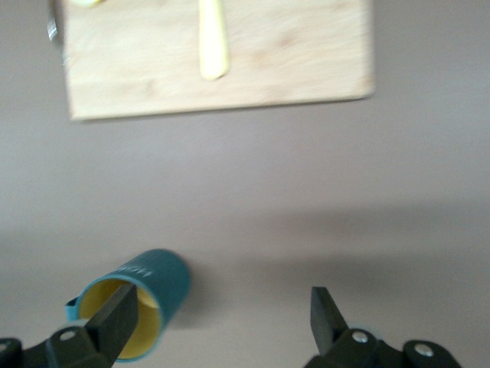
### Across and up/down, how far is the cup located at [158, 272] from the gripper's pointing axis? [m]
left 0.078 and down 0.045

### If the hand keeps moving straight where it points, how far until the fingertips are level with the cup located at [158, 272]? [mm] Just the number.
134

